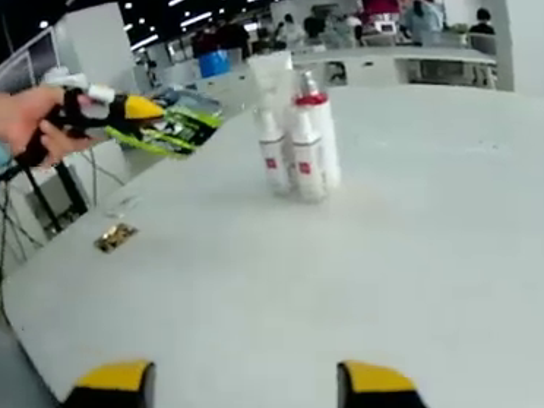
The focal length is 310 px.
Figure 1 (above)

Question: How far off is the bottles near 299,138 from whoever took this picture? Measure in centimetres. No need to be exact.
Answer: about 35 cm

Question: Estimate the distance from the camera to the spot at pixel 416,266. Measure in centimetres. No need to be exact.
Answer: about 26 cm

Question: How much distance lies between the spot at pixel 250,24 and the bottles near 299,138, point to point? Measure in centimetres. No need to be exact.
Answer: about 592 cm

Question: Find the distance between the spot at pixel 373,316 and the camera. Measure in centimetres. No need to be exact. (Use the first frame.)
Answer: about 22 cm

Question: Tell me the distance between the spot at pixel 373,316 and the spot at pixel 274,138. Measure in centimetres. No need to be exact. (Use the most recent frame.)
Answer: about 24 cm

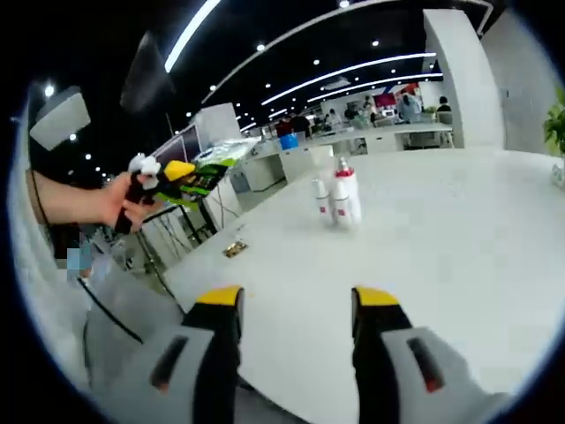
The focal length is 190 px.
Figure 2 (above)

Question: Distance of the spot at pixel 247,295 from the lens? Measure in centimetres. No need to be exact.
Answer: about 30 cm

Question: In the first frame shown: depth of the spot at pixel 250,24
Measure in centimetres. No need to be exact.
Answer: about 518 cm

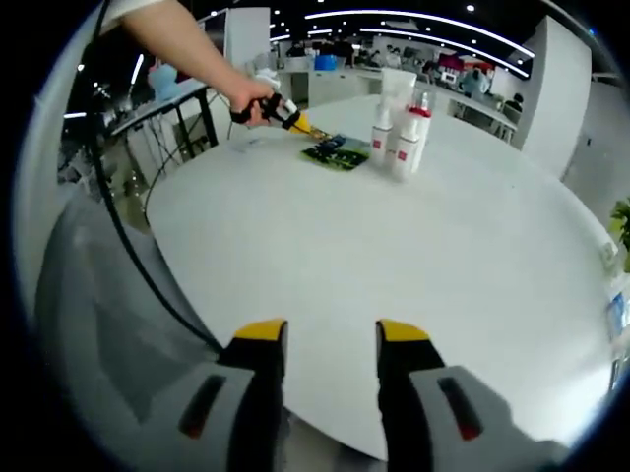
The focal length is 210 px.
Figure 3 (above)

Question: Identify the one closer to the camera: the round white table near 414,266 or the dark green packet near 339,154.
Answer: the round white table

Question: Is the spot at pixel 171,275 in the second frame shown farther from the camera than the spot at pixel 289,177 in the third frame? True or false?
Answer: true

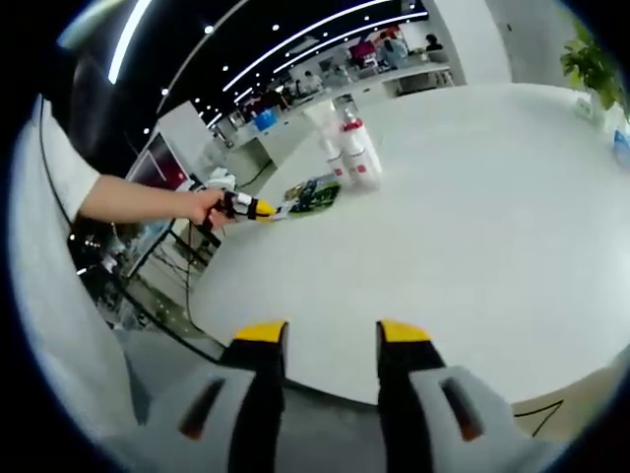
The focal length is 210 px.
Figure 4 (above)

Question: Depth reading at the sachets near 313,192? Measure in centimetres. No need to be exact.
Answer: about 49 cm

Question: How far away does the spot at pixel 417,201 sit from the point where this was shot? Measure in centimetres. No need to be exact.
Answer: about 31 cm

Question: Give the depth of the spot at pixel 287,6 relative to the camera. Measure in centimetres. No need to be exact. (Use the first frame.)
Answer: about 499 cm

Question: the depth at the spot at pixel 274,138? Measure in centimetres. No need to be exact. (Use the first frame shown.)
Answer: about 37 cm

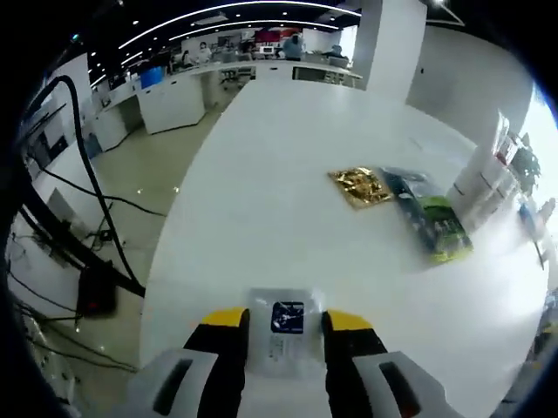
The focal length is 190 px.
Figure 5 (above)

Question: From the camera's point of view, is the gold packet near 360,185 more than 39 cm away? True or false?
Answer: false

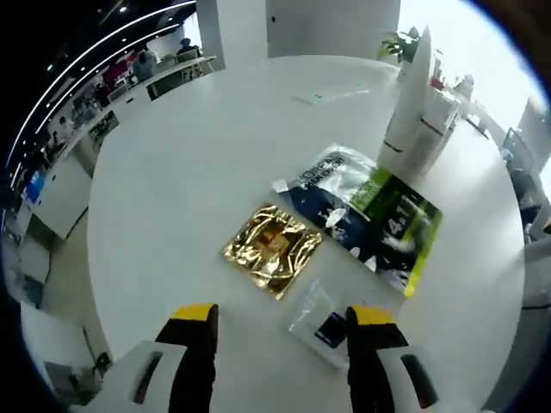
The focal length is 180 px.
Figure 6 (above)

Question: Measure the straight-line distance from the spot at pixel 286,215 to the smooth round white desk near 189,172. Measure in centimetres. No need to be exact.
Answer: about 14 cm

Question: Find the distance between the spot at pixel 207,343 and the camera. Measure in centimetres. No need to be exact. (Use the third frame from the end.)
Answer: about 29 cm

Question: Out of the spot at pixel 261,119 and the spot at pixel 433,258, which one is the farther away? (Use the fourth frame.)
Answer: the spot at pixel 261,119

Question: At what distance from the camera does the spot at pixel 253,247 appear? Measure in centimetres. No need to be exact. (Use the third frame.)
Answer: about 24 cm

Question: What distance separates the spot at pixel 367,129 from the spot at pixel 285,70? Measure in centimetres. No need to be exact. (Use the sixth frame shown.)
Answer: about 42 cm

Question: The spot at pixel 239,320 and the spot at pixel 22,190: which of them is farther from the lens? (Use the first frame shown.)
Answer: the spot at pixel 22,190

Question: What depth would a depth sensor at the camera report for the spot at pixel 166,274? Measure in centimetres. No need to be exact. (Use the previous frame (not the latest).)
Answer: about 14 cm

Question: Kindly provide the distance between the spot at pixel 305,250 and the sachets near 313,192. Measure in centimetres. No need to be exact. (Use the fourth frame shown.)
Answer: about 18 cm

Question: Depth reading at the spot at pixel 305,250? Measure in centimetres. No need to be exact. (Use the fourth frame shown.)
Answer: about 35 cm

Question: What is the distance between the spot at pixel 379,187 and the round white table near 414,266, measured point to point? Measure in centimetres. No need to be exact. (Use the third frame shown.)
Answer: about 15 cm

